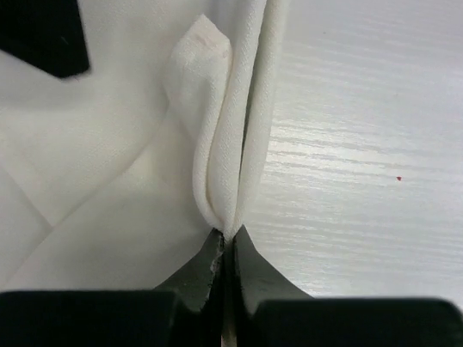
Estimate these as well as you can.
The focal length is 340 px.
With respect to the gripper, is the cloth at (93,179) located on the left or on the right?
Answer: Left
How far must the end effector move forward until its tips are level with the cloth?
Answer: 1.9 centimetres
